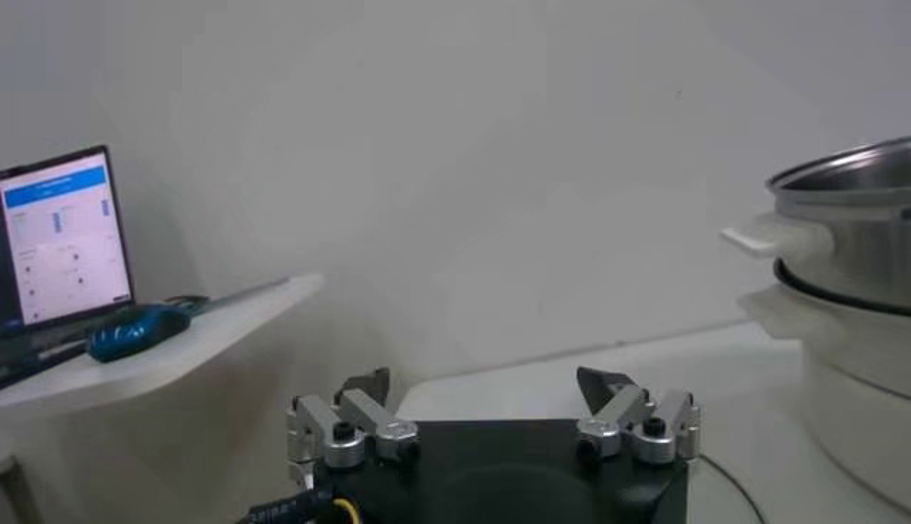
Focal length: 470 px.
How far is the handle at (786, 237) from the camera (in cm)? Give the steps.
Physical span: about 7.5 cm
Endpoints: (724, 230), (834, 244)
Span in pixels = sqrt((834 - 724)^2 + (244 - 230)^2) = 111 px
Distance = focal length * physical span / span in pixels = 470 * 7.5 / 111 = 31.8 cm
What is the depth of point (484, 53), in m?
0.63
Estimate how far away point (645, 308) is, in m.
0.66
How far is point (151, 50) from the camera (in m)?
0.71
